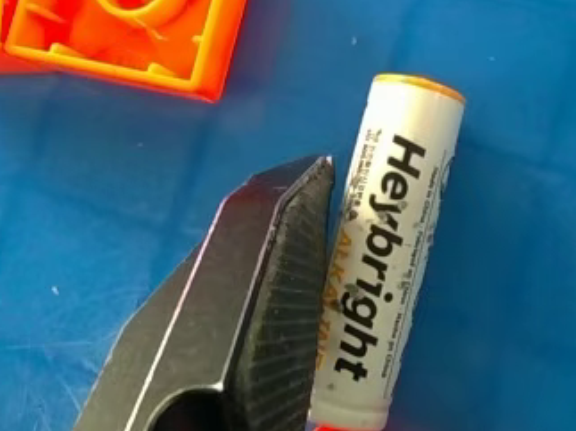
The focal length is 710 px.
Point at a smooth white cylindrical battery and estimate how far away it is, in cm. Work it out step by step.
Position in the image: (384, 253)
Edge pixels: (336, 427), (421, 80)
Apparent span = √((421 − 336)² + (427 − 80)²) = 357 px
Physical span ≈ 5.0 cm
Distance from the camera = focal length × physical span / apparent span = 710 × 5.0 / 357 = 9.9 cm
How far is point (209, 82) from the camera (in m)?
0.11
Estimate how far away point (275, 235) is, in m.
0.07
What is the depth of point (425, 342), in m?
0.11
